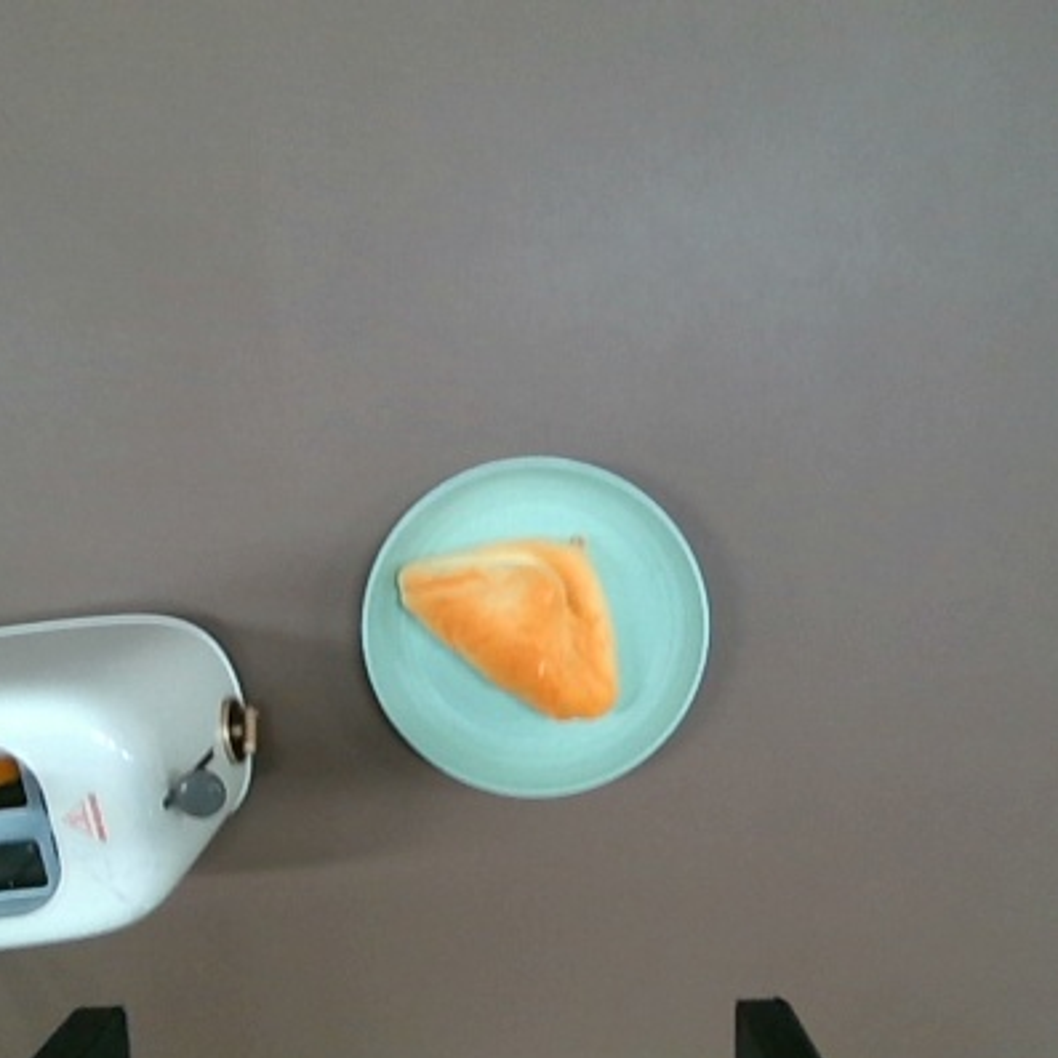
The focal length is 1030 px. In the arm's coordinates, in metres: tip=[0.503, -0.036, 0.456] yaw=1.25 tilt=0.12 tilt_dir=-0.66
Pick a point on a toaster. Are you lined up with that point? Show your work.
Toaster: at (139, 704)
Spot straight below the gripper: (522, 553)
Gap right in the image ≈ -0.183 m
Gap up in the image ≈ -0.055 m
Image right, in the arm's axes = (cos(yaw), sin(yaw)) = (cos(1.25), sin(1.25)) = (0.315, 0.949)
Image up, in the arm's axes = (-sin(yaw), cos(yaw)) = (-0.949, 0.315)
Move = gap right · image right + gap up · image up = -0.183 · (0.315, 0.949) + (-0.055) · (-0.949, 0.315) = (-0.005, -0.191) m
Goal = tip + move = (0.503, -0.036) + (-0.005, -0.191) = (0.498, -0.227) m
Distance to move = √((-0.005)² + (-0.191)²) = 0.191 m
Lined up (within 0.02 m)? 0.191 ≥ 0.02, so no
